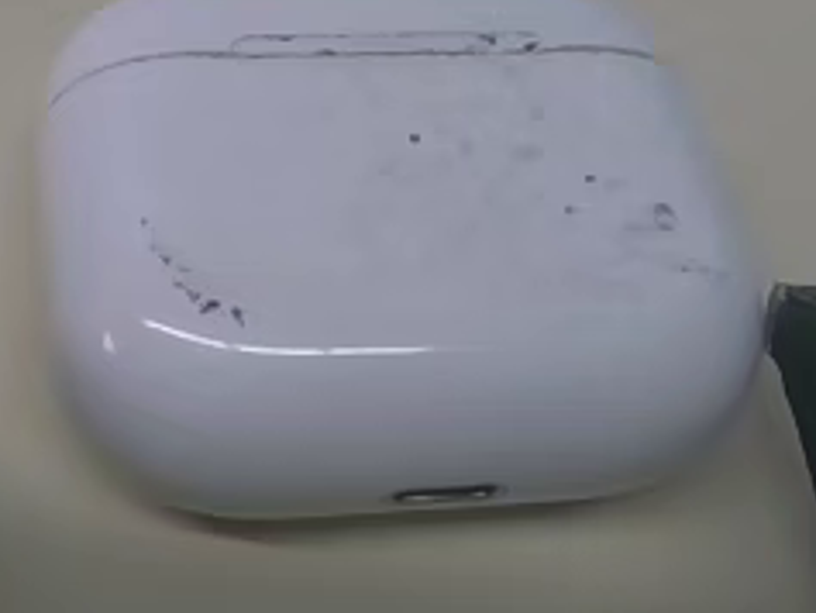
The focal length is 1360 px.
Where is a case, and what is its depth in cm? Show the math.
Location: (390, 239)
Edge pixels: (48, 262), (738, 217)
Span in the image = sqrt((738 - 48)**2 + (262 - 217)**2) = 691 px
Physical span ~ 5.0 cm
Depth = focal length * physical span / span in the image = 1360 * 5.0 / 691 = 9.8 cm
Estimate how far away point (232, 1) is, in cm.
10.5
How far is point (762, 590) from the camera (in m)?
0.098
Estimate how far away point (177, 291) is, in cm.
8.9
